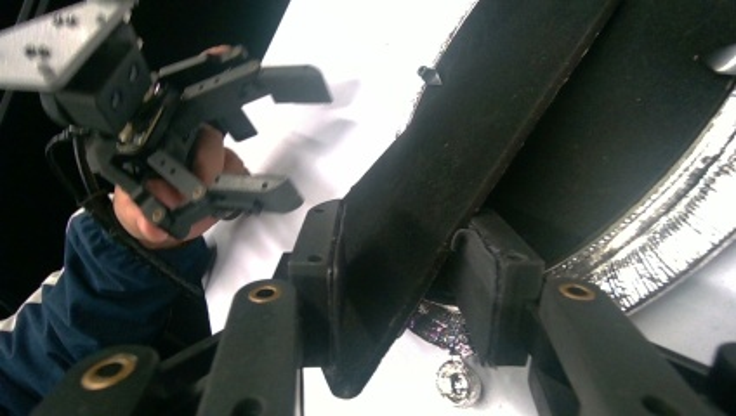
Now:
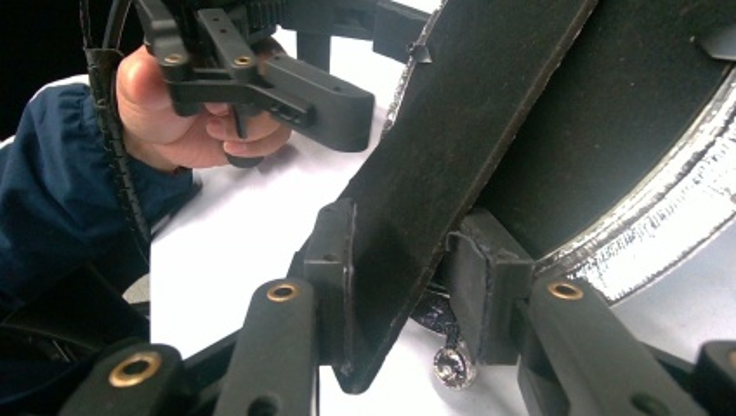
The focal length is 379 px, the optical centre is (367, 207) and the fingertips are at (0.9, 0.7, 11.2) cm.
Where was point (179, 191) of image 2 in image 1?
[197, 256]
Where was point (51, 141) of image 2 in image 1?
[89, 256]
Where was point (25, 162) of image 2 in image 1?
[75, 277]
